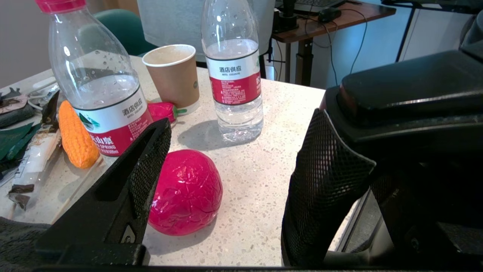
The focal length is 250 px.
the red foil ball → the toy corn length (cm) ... 21
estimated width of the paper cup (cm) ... 7
